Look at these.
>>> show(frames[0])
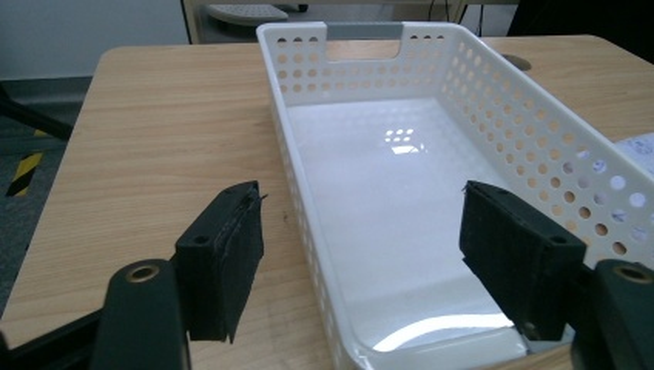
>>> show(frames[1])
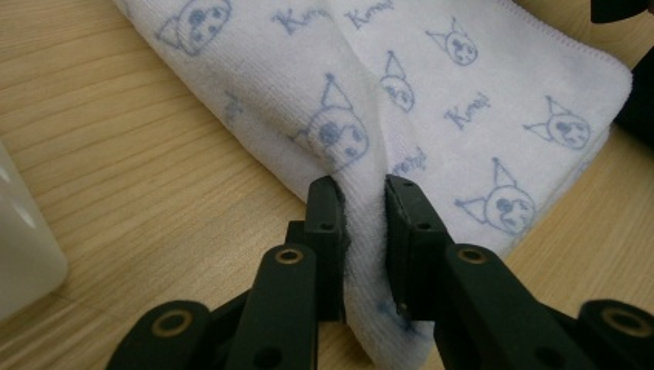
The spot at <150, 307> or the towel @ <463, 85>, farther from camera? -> the towel @ <463, 85>
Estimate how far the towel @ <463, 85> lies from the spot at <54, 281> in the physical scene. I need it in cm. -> about 15.5 centimetres
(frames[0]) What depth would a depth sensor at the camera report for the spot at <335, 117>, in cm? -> about 34.3 centimetres
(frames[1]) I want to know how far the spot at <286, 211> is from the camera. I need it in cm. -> about 11.4 centimetres
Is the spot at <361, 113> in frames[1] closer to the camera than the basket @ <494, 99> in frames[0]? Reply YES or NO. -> YES
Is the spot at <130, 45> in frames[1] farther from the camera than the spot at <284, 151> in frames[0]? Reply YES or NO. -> NO
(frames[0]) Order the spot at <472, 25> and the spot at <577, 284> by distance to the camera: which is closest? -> the spot at <577, 284>
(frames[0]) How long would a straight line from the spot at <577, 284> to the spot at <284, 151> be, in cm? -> about 18.2 centimetres
